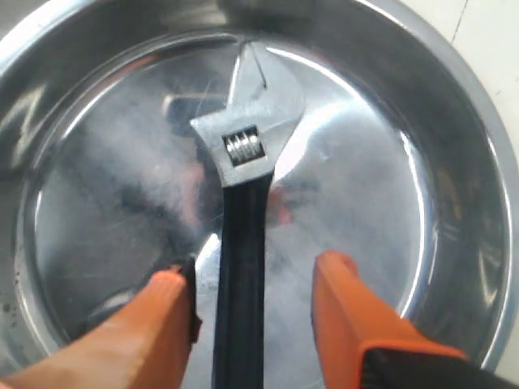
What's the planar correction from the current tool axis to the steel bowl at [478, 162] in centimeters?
9 centimetres right, 2 centimetres up
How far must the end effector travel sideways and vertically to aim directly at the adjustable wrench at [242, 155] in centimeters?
1 centimetre left, 2 centimetres up
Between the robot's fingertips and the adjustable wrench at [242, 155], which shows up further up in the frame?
the adjustable wrench at [242, 155]
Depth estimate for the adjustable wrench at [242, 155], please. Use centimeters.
18 centimetres
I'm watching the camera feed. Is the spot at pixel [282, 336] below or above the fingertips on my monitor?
below
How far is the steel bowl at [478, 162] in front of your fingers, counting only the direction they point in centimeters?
5 centimetres
